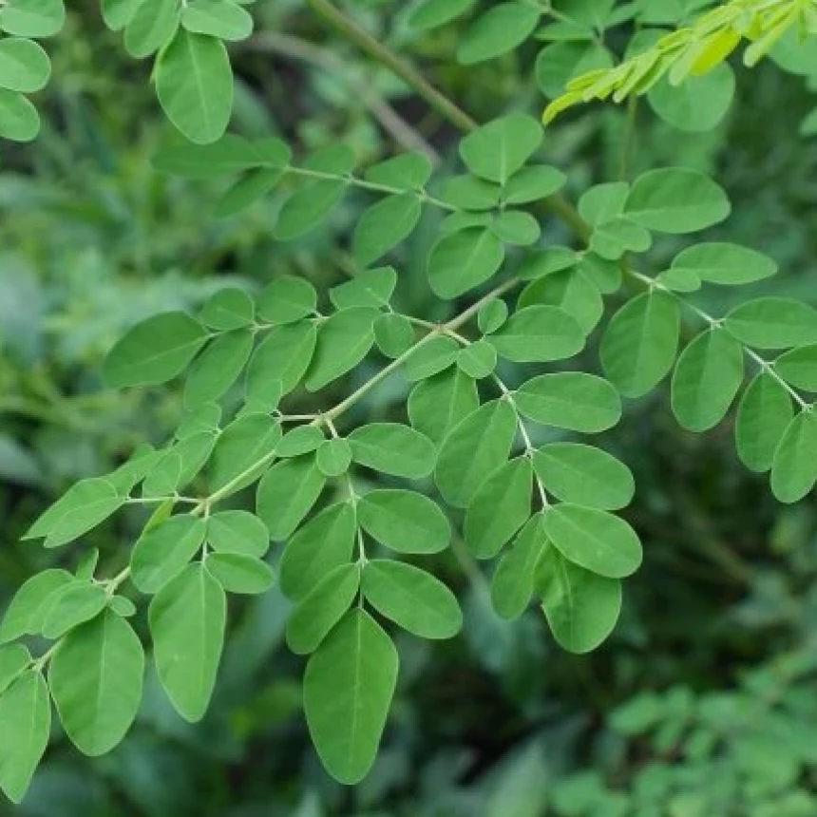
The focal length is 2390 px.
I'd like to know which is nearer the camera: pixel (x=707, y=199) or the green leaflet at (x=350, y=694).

The green leaflet at (x=350, y=694)

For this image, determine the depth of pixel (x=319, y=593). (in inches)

13.7 in

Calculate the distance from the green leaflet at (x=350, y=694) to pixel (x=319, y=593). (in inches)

0.6 in

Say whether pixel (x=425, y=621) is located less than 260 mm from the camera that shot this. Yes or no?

No

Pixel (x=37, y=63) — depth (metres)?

0.367 m

